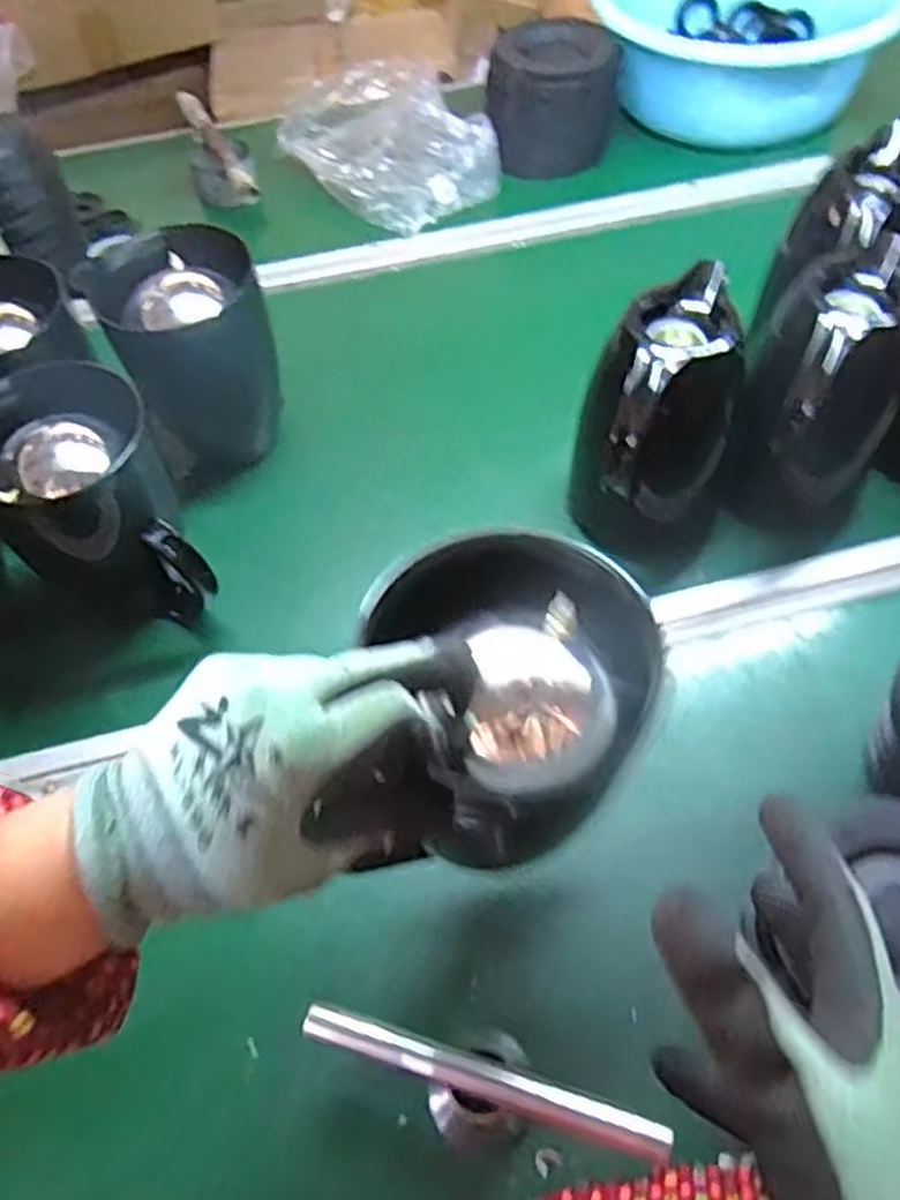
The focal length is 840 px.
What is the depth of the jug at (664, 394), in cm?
65.2
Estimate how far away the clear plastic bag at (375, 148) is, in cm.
102.0
